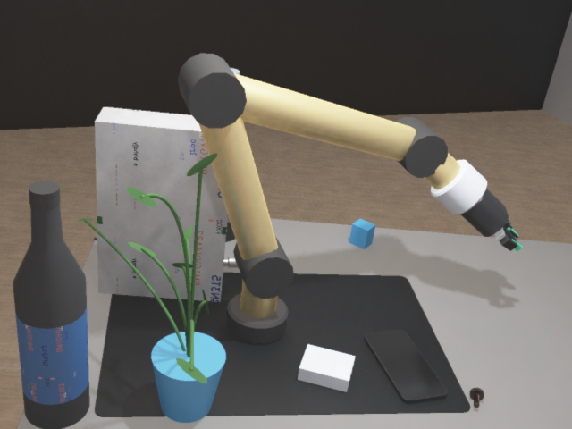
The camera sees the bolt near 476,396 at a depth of 93cm.
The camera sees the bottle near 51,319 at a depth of 74cm.
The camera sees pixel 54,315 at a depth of 74cm.
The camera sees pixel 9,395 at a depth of 191cm.
